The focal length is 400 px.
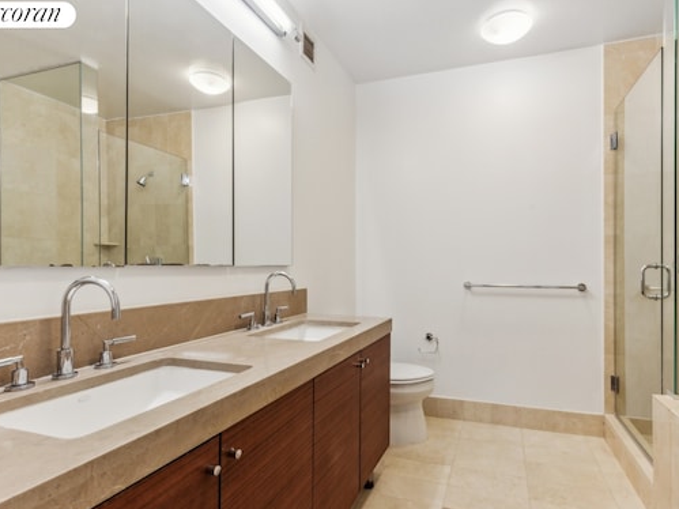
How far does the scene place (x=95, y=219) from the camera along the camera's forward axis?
1150 mm

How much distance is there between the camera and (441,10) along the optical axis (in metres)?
2.05

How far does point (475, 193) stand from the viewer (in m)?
2.56

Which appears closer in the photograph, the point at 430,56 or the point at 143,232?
the point at 143,232

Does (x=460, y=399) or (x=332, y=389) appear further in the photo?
(x=460, y=399)

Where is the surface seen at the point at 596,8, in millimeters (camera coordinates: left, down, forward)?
(-1318, -1253, 1984)

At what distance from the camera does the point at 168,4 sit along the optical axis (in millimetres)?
1385

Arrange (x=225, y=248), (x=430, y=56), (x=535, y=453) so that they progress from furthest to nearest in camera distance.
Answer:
(x=430, y=56) > (x=535, y=453) > (x=225, y=248)

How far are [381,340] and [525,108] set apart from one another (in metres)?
1.77

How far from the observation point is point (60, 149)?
1.06 m

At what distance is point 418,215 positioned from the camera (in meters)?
2.71

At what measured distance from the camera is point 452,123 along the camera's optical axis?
8.65 ft

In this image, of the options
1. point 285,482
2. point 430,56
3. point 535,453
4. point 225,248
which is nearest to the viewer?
point 285,482

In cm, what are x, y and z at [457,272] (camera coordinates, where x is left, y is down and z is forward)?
(-79, 12, 259)

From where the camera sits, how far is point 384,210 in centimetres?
280

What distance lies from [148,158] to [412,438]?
1.91m

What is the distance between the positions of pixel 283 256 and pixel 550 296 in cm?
165

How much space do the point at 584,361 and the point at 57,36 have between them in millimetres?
2787

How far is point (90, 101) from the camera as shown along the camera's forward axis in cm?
115

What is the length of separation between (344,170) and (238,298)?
4.57 feet

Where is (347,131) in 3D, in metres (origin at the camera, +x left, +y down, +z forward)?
(-0.06, -0.85, 2.77)

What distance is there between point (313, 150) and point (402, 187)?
2.47 feet

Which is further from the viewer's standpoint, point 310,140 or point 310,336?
point 310,140
